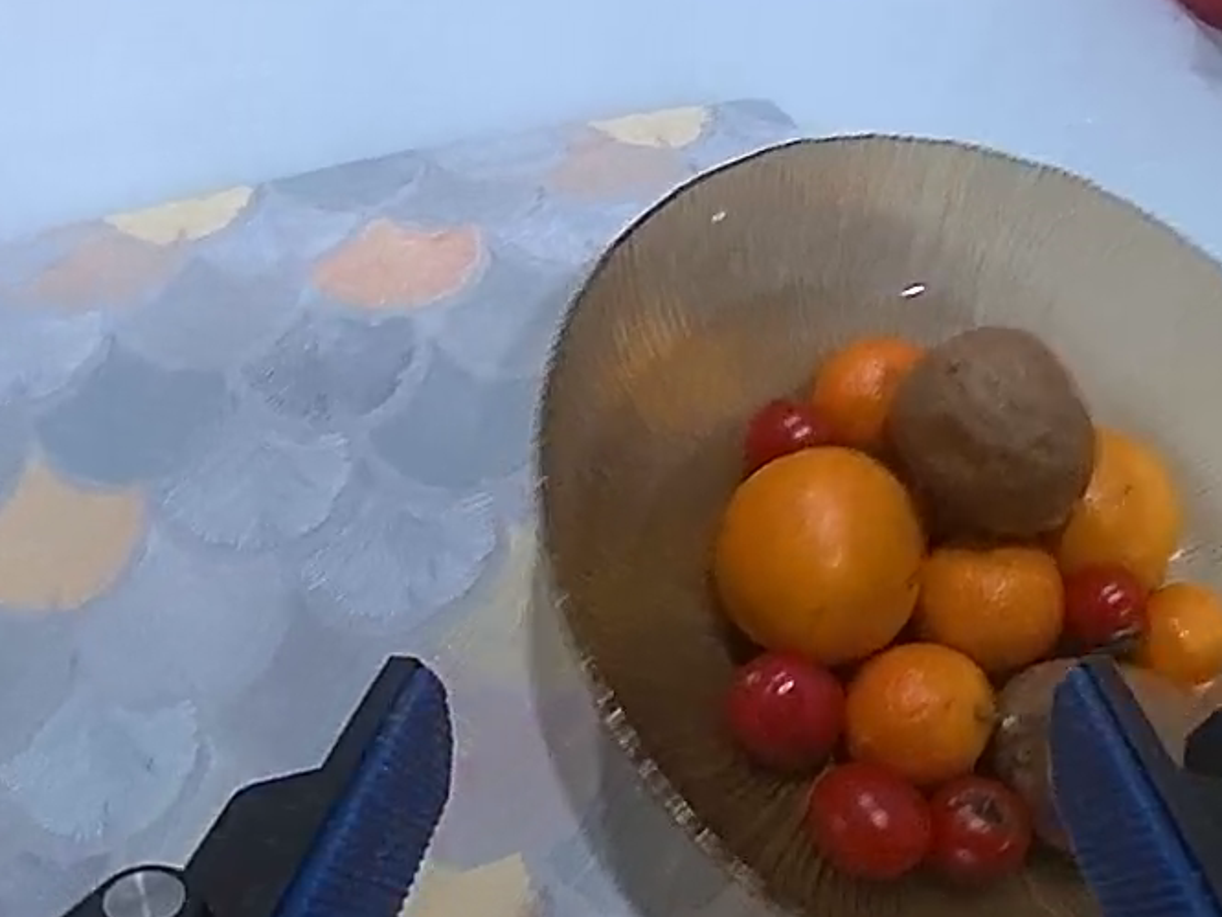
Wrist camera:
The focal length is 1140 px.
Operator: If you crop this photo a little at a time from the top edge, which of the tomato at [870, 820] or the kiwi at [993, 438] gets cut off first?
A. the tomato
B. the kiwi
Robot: B. the kiwi
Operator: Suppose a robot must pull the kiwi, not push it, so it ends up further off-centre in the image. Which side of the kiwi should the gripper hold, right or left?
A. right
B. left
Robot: A. right
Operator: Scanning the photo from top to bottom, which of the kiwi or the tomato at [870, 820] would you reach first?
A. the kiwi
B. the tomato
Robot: A. the kiwi
